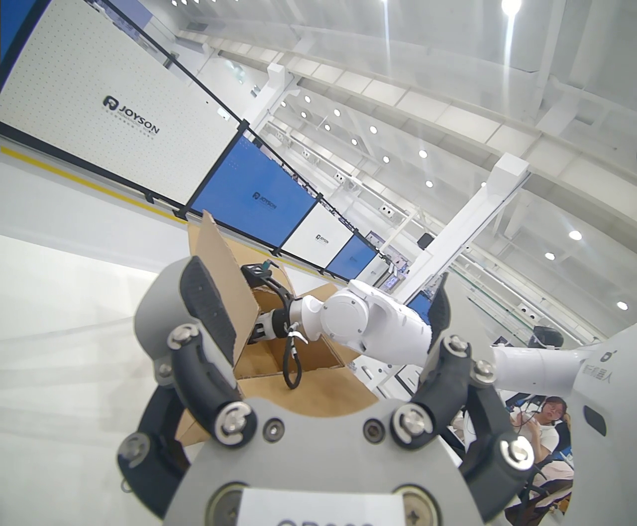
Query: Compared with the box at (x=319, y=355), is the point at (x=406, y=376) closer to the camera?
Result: no
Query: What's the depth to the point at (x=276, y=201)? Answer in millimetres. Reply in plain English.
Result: From the viewpoint of this photo, the point at (x=276, y=201) is 3169 millimetres away.
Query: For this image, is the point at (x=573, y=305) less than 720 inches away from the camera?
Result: yes
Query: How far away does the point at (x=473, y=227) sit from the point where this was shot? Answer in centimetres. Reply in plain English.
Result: From the viewpoint of this photo, the point at (x=473, y=227) is 766.0 centimetres away.
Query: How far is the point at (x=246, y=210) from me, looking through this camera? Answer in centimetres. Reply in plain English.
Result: The point at (x=246, y=210) appears at a camera distance of 296.6 centimetres.
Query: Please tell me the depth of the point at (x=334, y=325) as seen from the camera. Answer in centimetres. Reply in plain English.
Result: Relative to the camera, the point at (x=334, y=325) sits at a depth of 37.6 centimetres.
